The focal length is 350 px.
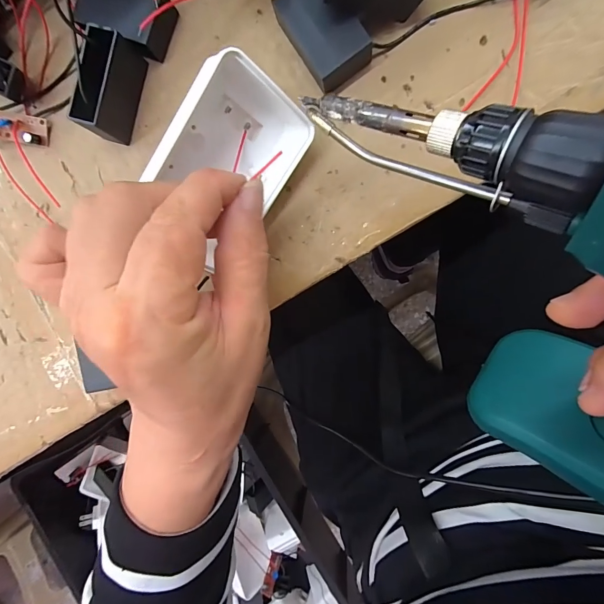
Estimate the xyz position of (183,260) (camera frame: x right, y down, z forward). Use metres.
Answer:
(-0.037, -0.013, 0.109)

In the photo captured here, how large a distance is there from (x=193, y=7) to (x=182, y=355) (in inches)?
7.78

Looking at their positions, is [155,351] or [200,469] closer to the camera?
[155,351]

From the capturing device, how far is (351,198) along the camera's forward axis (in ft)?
0.62

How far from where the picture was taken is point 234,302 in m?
0.13

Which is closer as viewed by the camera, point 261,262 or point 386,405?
point 261,262

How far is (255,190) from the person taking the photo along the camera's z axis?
0.450ft

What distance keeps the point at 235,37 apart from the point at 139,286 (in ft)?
0.54

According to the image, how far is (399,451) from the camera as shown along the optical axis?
1.066ft

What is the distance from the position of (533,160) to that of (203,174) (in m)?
0.10

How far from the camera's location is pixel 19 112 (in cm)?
20.5

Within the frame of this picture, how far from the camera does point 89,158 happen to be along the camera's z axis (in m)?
0.21

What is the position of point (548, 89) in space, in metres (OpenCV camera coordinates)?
(0.120, -0.104, 0.172)

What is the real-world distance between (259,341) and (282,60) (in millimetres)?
155

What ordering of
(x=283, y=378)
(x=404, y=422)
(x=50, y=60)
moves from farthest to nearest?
(x=283, y=378)
(x=404, y=422)
(x=50, y=60)

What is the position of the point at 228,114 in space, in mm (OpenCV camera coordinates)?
(-36, -93, 170)

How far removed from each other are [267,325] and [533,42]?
0.19 metres

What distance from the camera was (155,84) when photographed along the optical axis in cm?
19.7

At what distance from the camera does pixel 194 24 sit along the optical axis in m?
0.19

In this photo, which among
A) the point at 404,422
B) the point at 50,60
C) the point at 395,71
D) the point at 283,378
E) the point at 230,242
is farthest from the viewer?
the point at 283,378

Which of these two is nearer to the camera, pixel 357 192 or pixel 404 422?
pixel 357 192

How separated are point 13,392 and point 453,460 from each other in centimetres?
33.1

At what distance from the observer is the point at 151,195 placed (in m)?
0.12
